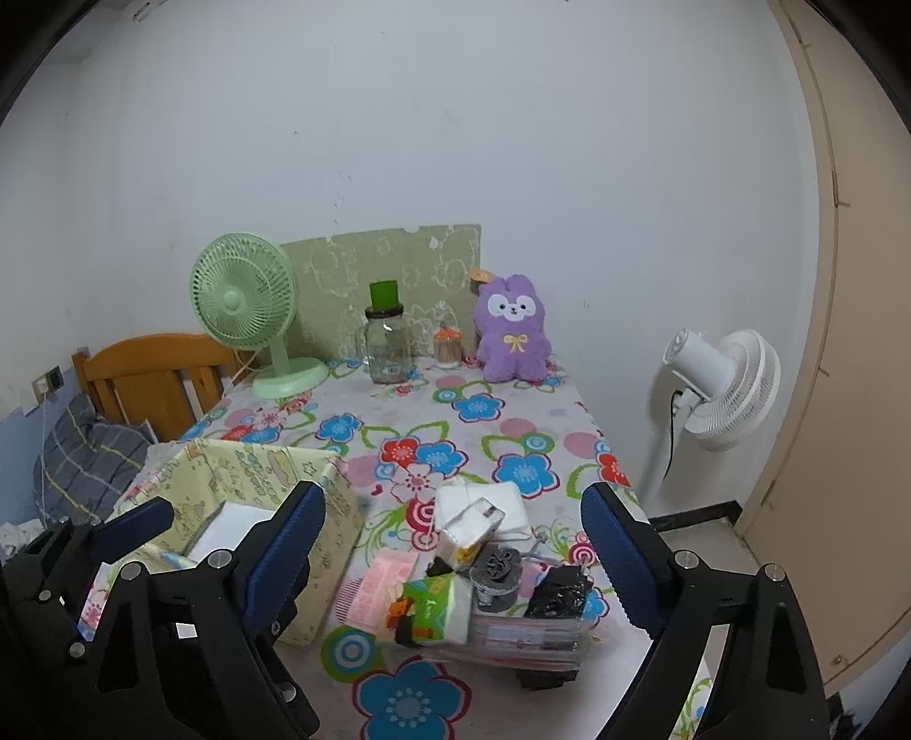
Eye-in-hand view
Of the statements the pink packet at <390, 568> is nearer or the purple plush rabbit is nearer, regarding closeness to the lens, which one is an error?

the purple plush rabbit is nearer

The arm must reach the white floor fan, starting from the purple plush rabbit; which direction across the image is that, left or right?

right

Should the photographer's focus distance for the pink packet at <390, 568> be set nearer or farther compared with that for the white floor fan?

nearer

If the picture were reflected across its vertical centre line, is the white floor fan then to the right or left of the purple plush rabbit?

left

